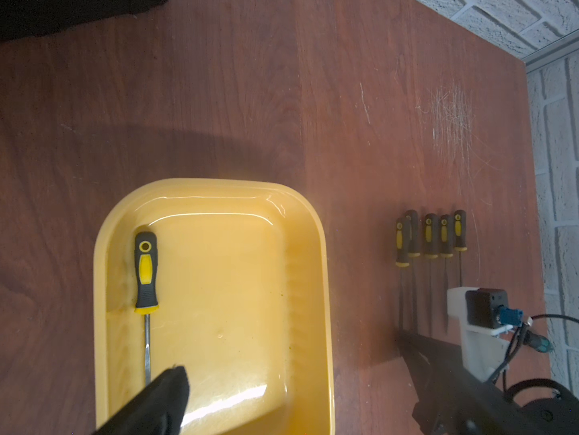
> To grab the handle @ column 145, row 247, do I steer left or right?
left
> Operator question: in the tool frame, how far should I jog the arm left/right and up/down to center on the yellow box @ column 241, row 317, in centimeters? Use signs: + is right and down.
(-7.2, 11.1)
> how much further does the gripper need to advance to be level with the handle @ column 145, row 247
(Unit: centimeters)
12.8
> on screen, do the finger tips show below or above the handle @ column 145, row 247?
below
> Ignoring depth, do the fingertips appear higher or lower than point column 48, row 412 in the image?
higher
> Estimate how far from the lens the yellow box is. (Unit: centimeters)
26.7
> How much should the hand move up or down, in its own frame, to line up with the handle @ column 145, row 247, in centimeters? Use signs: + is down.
3.0
